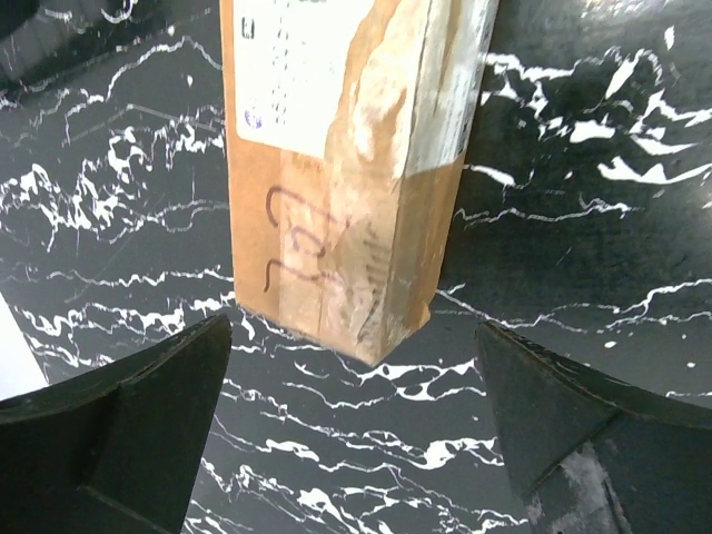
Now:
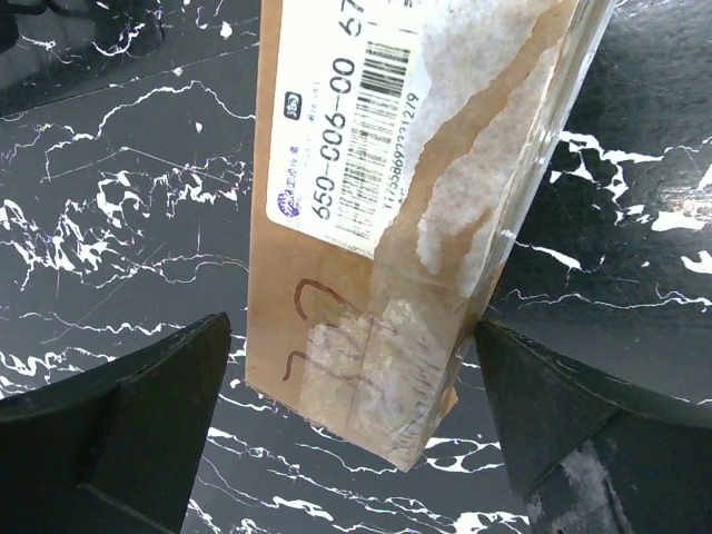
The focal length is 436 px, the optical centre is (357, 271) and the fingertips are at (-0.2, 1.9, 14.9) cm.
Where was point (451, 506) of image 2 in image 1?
[420, 436]
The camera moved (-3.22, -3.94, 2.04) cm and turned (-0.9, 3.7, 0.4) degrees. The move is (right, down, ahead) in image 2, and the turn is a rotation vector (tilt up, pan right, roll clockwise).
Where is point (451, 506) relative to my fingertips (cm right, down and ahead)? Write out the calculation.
Same point in image 1: (420, 436)
Lens distortion: small
Without the rotation = (420, 436) rotated by (0.9, -3.7, -0.4) degrees = (392, 427)
Shift in y = 427 - 506 = -79 px
Pixels from centre = 427 - 271 = 156 px
Depth = (focal length * move down - pixels from centre * move ahead) / shift = (436 * (-3.94) - 156 * 2.04) / (-79) = (-1717.84 - 318.24) / (-79) = -2036.08 / (-79) = 25.8 cm
Right of the camera ~ 5.6 cm
Down from the camera ~ 14.1 cm
From the fingertips = (right, down, depth) - fingertips = (5.6, 14.1, 25.8) - (-0.2, 1.9, 14.9) = (5.8, 12.2, 10.9) cm
Is that point where the fingertips would close? no
